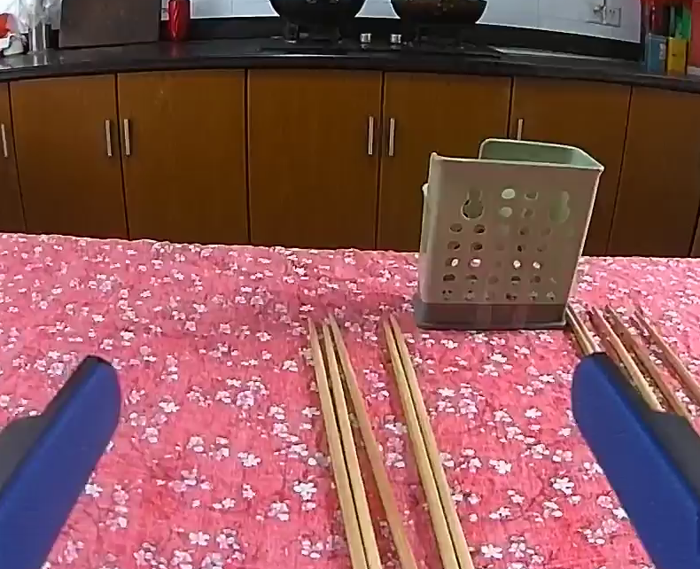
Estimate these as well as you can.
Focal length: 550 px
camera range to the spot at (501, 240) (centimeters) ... 40
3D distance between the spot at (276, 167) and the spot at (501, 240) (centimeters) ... 118
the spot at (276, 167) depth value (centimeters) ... 150
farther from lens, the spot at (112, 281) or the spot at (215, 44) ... spot at (215, 44)
